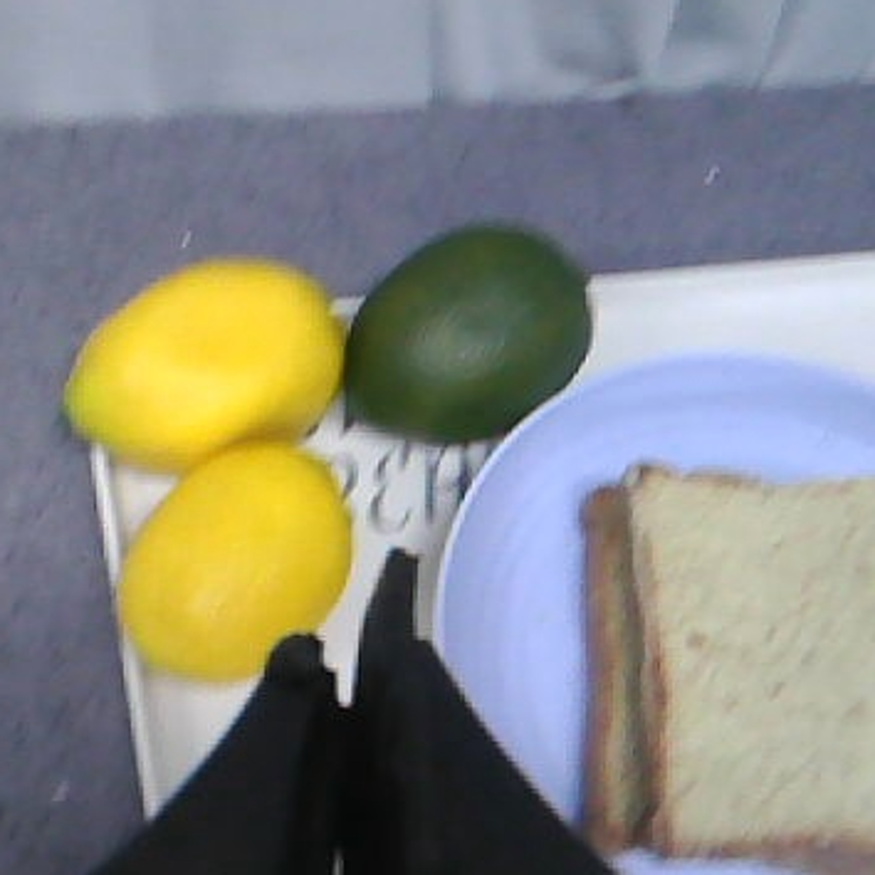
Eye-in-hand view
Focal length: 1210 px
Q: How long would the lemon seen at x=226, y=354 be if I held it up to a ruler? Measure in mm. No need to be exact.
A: ~83 mm.
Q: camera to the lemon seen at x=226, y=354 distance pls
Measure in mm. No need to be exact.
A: ~344 mm.
